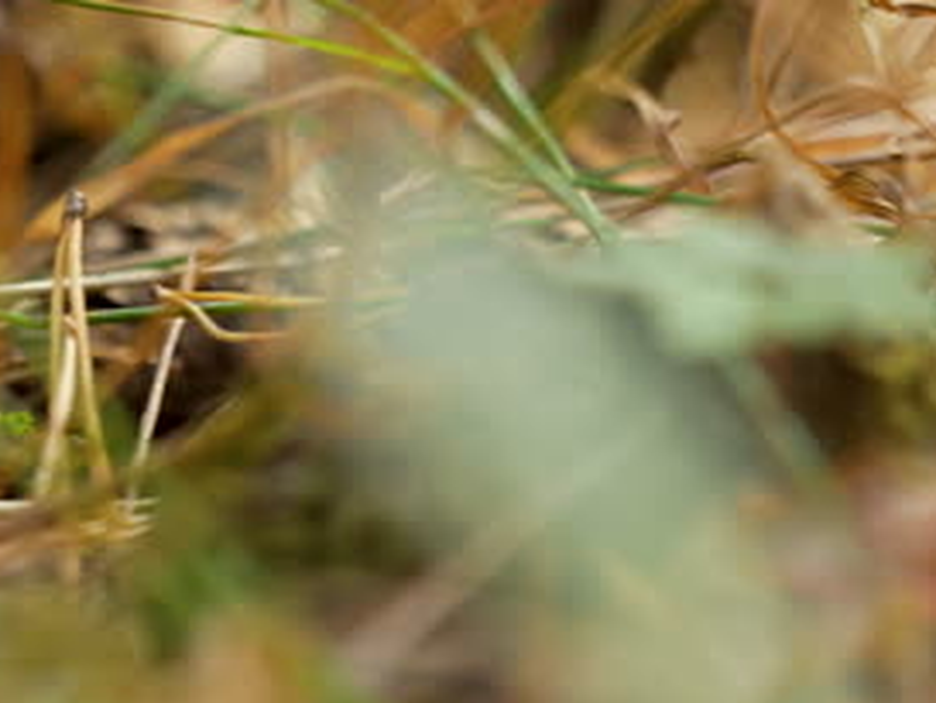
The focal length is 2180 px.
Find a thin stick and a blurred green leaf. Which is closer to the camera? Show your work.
Thin stick: at (84, 341), depth ~ 32.7 cm
Blurred green leaf: at (769, 289), depth ~ 23.9 cm
Compare the depths: 23.9 < 32.7
Answer: blurred green leaf
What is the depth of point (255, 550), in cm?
25.6
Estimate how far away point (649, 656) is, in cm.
23.1
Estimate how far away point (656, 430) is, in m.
0.256
